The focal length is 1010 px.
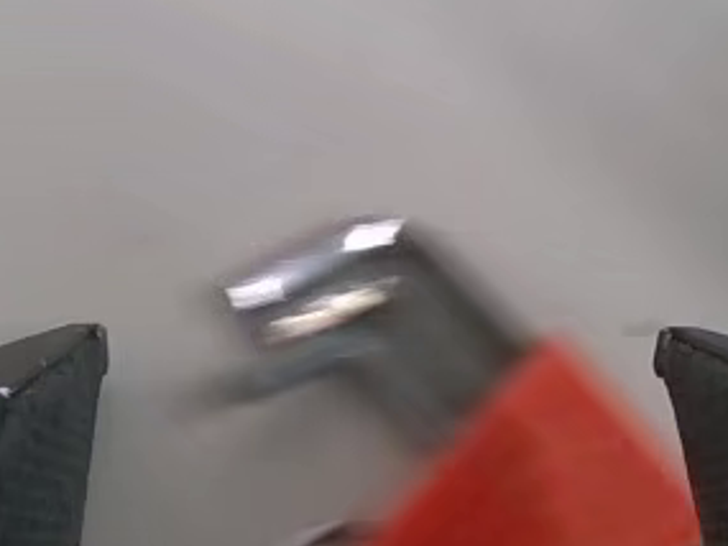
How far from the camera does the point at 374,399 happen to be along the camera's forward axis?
0.112m

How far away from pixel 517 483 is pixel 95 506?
0.038 meters

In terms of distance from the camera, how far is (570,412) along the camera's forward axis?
0.100 meters

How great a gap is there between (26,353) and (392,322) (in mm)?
43

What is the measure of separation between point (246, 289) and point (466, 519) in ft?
0.116

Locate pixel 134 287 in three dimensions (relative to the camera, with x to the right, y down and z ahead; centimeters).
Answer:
(-2.4, 0.1, 10.4)

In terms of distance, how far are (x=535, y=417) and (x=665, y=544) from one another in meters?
0.016

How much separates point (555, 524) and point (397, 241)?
4.3 cm

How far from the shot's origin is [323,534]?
100 millimetres

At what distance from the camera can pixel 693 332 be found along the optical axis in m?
0.103

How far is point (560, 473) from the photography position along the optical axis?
0.311 feet

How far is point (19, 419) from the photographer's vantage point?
0.079m

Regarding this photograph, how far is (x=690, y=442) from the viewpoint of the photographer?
0.312 ft

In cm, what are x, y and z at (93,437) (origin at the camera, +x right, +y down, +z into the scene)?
(-2.5, 1.5, 9.1)

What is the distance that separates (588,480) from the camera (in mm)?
95

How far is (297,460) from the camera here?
10.3 cm

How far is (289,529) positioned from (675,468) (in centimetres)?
4.7

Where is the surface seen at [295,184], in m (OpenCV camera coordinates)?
(-0.008, -0.011, 0.121)
